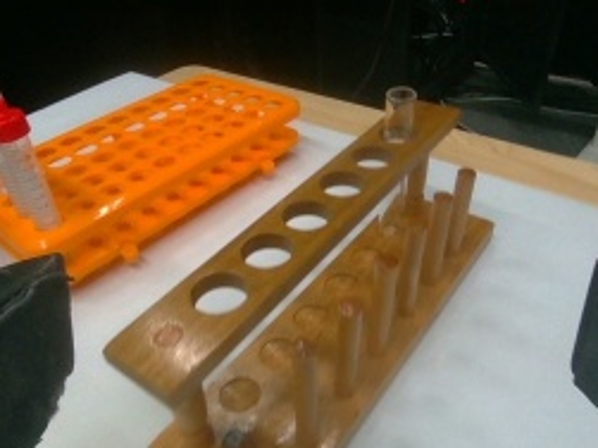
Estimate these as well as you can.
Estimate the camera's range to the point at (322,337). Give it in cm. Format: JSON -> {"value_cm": 26.7}
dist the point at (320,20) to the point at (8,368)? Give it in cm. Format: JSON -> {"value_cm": 163.4}
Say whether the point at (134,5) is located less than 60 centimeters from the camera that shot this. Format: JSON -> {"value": false}
